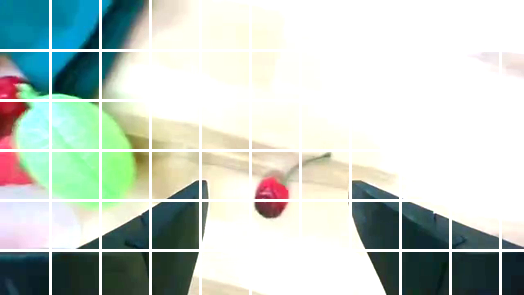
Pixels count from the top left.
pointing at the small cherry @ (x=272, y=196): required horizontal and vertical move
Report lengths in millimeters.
5 mm left; 21 mm down
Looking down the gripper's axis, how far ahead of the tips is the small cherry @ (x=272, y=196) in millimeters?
31 mm
